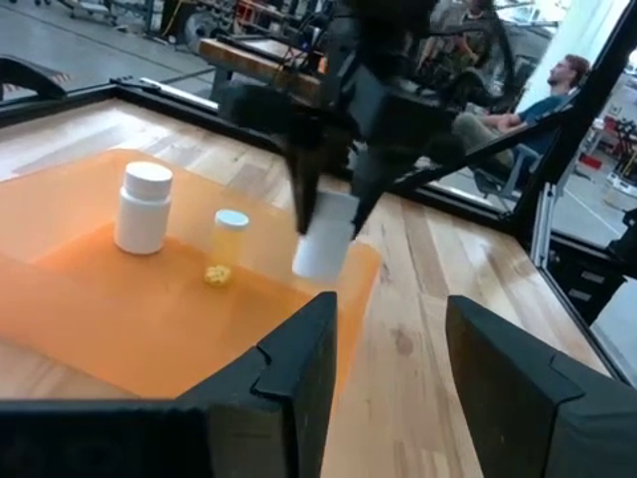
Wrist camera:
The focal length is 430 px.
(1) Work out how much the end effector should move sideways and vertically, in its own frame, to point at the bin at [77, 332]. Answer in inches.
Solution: 6.7 in left, 3.0 in down
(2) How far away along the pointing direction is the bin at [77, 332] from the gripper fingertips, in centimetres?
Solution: Roughly 11.3 cm
